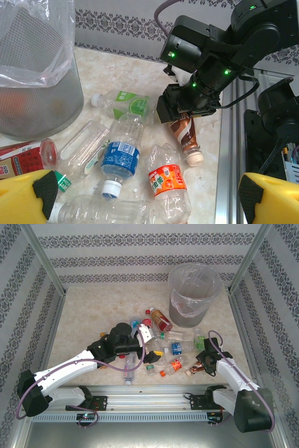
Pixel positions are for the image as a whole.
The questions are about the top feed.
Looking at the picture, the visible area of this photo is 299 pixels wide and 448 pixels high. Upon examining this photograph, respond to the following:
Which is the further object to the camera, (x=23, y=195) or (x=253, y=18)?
(x=253, y=18)

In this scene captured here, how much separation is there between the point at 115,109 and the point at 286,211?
381mm

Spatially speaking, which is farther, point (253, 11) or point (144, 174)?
point (144, 174)

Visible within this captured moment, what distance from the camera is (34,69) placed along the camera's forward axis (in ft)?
0.943

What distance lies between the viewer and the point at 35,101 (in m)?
0.333

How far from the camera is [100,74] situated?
57.4 cm

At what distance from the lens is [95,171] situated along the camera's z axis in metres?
0.364

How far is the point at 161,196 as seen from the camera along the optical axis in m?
0.290

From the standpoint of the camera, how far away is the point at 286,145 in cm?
42.0

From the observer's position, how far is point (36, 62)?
28.1 centimetres

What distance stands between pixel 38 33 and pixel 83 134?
0.610ft

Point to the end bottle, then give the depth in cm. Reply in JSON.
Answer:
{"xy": [184, 133], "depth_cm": 37.4}

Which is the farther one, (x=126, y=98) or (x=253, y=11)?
(x=126, y=98)

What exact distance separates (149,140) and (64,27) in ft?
0.886

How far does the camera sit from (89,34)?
720mm

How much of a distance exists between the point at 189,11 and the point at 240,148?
1.371 ft

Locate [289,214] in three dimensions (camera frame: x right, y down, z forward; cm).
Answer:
(5.0, 3.5, 6.3)

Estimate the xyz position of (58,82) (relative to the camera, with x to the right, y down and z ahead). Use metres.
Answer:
(-0.165, -0.058, 0.344)
